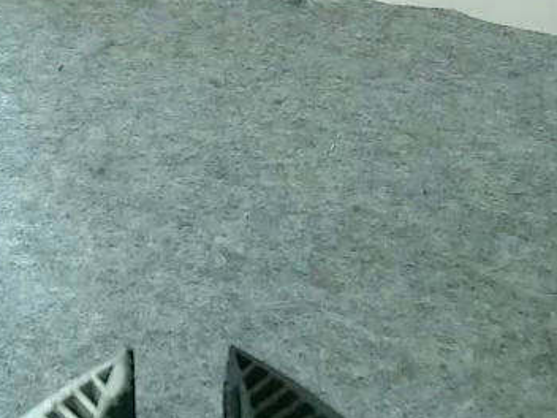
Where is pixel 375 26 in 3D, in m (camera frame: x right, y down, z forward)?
(0.063, -0.119, 0.484)

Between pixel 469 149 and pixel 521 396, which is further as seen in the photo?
pixel 469 149

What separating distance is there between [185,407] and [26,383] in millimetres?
64

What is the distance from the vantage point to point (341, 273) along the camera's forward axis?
1.035 ft

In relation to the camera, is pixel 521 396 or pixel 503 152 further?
pixel 503 152

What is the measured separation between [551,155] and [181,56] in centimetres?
22.2

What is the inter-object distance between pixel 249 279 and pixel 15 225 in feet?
0.39

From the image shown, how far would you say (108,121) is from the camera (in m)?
0.40

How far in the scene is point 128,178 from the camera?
36.1 cm

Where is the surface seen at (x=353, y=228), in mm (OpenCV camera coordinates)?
(35, 9, 337)

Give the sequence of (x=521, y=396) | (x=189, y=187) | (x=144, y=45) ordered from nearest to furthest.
(x=521, y=396)
(x=189, y=187)
(x=144, y=45)

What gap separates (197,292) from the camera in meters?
0.30

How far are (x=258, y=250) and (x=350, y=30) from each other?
0.21 meters

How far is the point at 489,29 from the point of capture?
1.589ft

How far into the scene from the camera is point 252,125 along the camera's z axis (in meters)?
0.40

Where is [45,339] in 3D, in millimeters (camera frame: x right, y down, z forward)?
(-96, 54, 284)

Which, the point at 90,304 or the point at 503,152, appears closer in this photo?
the point at 90,304

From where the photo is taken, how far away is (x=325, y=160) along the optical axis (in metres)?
0.38

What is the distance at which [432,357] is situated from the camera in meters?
0.28

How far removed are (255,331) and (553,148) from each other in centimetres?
19.9

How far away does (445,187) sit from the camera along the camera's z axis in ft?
1.19

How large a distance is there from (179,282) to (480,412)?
5.19 inches

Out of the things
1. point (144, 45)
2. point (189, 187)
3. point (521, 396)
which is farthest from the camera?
point (144, 45)
